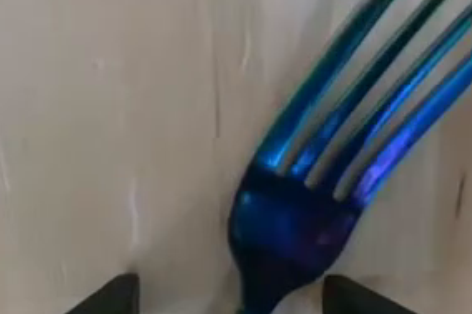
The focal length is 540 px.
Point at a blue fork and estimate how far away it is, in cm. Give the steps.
Pixel: (298, 208)
Edges: (261, 144), (357, 218)
Size in pixels = √((357 − 261)² + (218 − 144)²) = 121 px
True size ≈ 2.3 cm
Distance = focal length × true size ÷ size in pixels = 540 × 2.3 ÷ 121 = 10.3 cm
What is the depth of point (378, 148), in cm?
9.7
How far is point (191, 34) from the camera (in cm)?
9.0
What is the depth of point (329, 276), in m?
0.104
